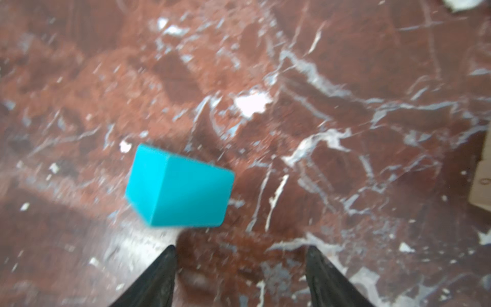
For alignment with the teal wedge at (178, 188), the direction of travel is left.
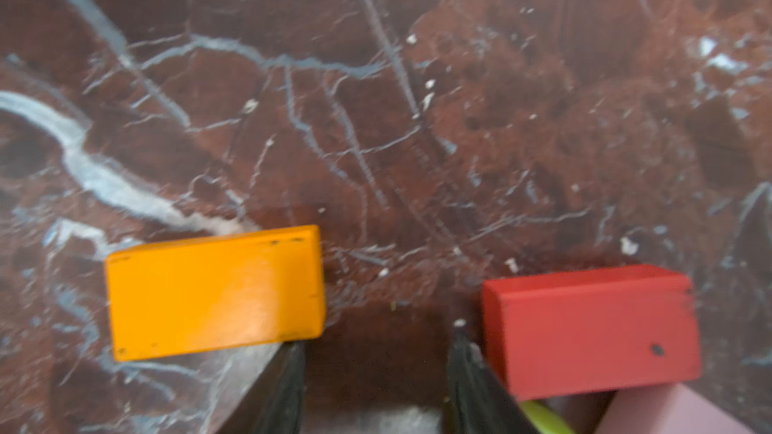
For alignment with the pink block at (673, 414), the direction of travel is right.
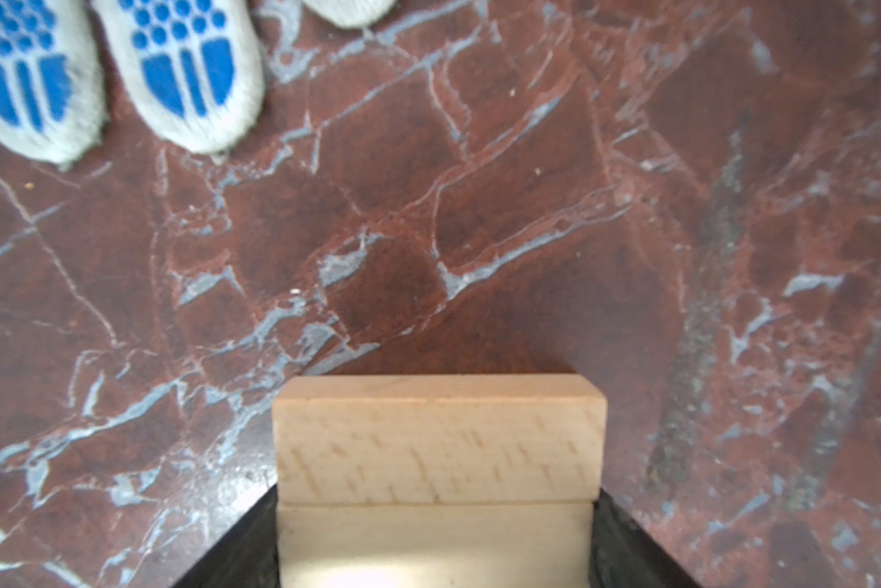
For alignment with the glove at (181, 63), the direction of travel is left.
